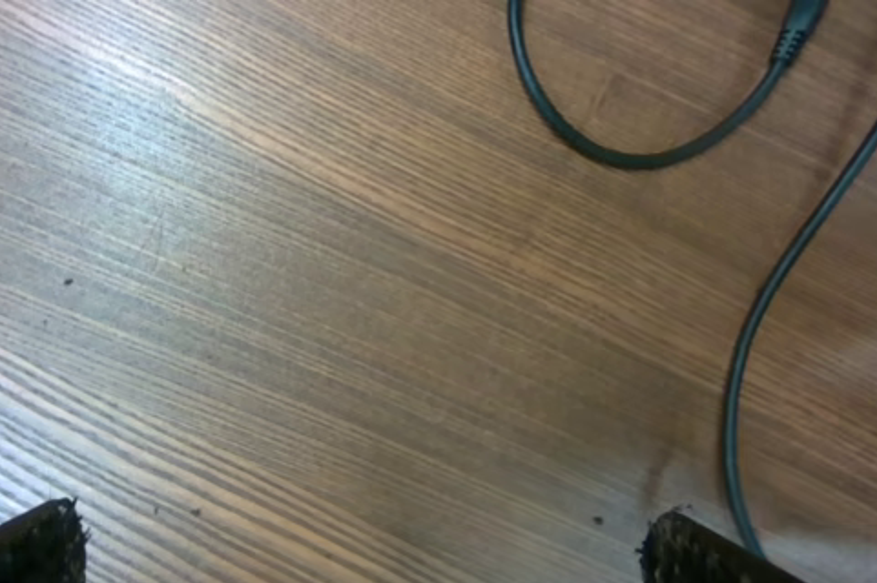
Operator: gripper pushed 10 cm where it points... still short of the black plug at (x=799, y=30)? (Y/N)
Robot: Y.
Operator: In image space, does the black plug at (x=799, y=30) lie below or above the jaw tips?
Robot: The black plug at (x=799, y=30) appears above the jaw tips in the picture.
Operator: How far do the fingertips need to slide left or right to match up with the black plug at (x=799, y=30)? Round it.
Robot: From here, 18 cm right.
